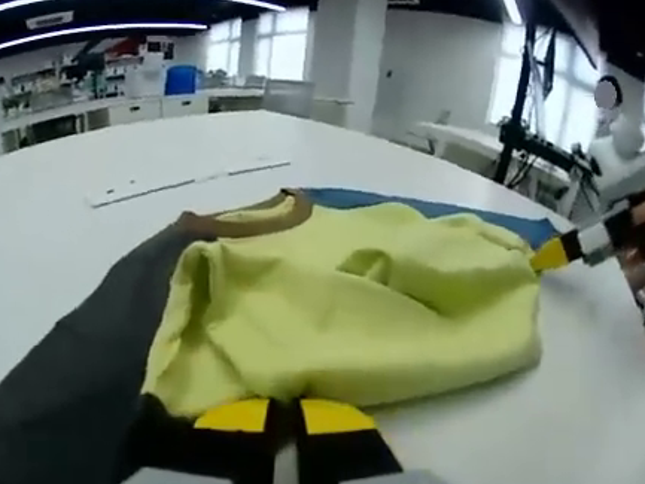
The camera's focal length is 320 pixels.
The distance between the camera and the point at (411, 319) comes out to 16.2 cm.
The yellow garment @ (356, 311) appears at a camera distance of 15.3 cm.
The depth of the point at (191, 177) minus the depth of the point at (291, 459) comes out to 26.5 cm.
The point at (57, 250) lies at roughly 19.1 cm from the camera.
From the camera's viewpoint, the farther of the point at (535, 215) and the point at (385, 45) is the point at (385, 45).
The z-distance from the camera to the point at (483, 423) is 12.7 cm.
